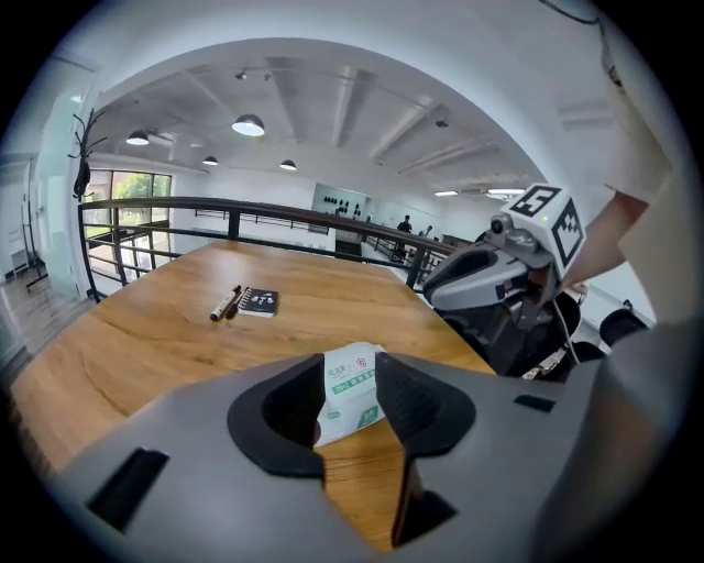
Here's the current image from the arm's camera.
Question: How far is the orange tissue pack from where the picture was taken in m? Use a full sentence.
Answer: I can't see the orange tissue pack here.

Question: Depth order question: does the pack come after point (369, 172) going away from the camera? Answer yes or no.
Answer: No

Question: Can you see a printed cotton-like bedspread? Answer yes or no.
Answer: No

